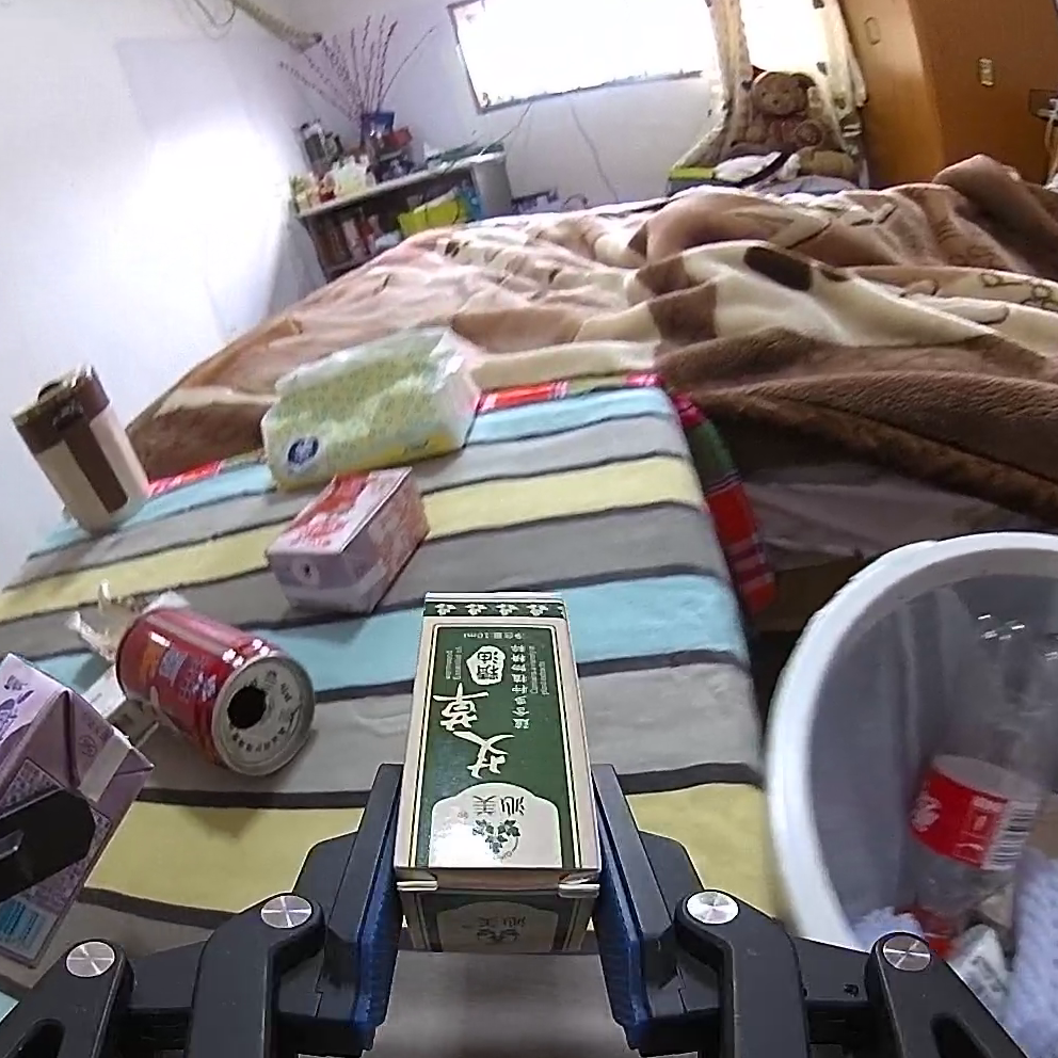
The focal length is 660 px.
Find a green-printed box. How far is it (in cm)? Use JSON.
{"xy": [499, 819], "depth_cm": 9.7}
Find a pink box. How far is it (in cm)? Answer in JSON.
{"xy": [356, 535], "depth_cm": 29.0}
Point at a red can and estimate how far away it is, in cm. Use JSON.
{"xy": [221, 684], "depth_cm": 21.7}
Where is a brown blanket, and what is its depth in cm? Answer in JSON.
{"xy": [996, 337], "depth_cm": 45.6}
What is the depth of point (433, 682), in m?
0.119
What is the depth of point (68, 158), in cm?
112.4
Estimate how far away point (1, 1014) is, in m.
0.174
